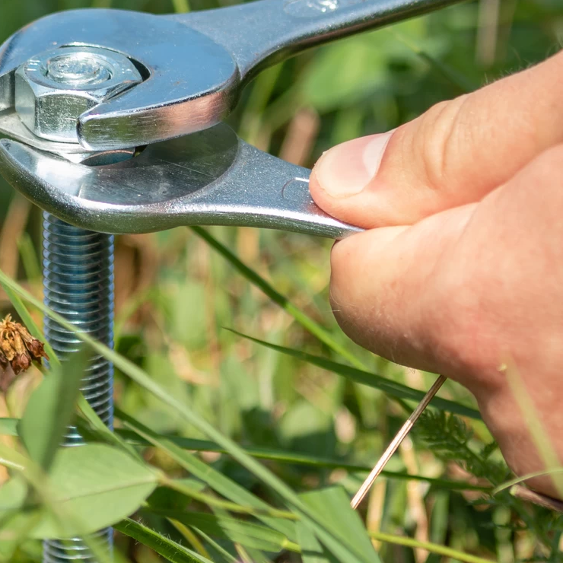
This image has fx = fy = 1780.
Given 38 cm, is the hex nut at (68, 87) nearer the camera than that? yes
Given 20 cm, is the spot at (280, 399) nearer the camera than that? no
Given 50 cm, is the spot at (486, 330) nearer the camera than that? yes
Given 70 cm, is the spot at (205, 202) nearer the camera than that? yes
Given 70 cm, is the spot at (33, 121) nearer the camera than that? yes
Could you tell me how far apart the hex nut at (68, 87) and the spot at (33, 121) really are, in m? about 0.009 m
